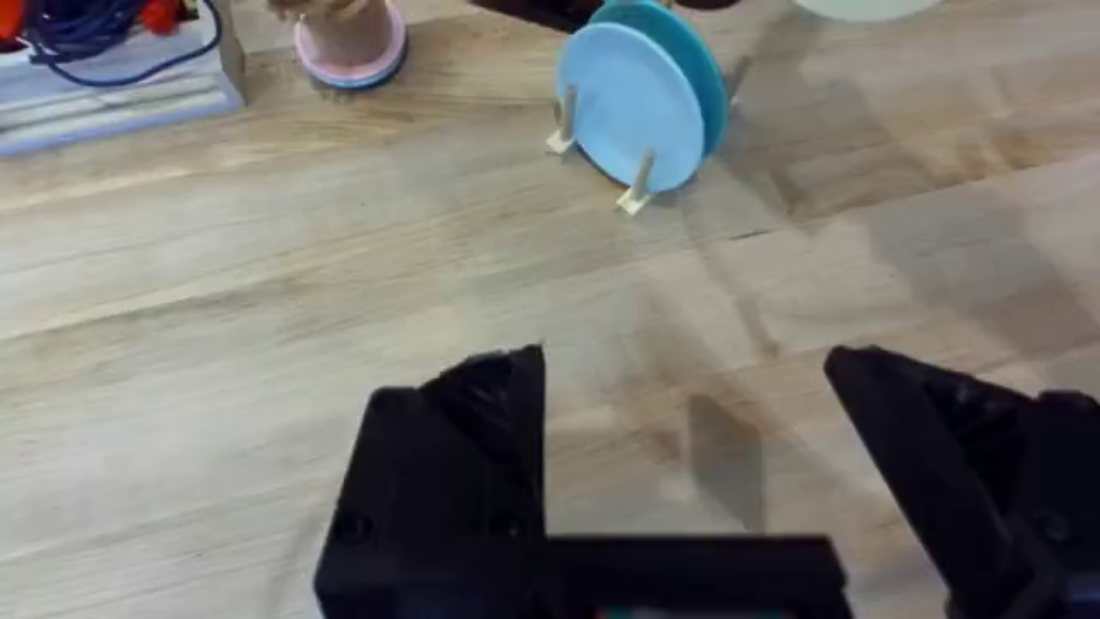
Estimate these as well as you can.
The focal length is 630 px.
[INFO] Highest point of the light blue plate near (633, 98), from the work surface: 11.1 cm.
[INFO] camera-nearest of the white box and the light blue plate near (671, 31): The light blue plate.
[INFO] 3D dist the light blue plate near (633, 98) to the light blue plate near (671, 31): 4.5 cm.
